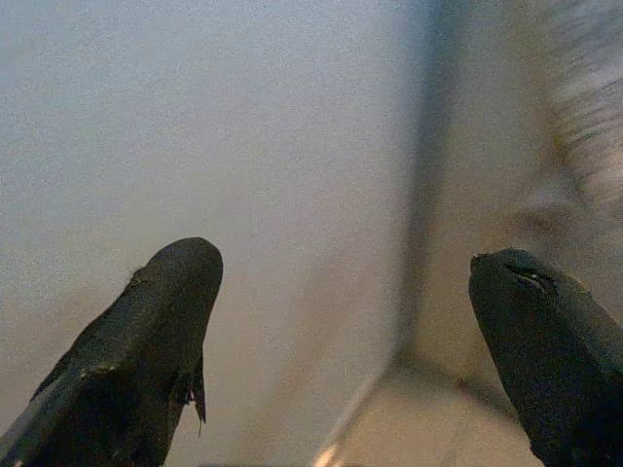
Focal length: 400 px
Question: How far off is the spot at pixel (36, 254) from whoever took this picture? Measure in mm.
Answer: roughly 177 mm

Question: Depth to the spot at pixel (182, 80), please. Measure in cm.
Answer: roughly 20.1 cm

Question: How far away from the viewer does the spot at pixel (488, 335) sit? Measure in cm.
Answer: roughly 9.3 cm

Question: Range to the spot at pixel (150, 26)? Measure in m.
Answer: roughly 0.178 m

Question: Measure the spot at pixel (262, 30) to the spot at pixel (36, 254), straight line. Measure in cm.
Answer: roughly 16.5 cm

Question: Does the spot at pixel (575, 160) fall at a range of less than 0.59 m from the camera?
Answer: yep

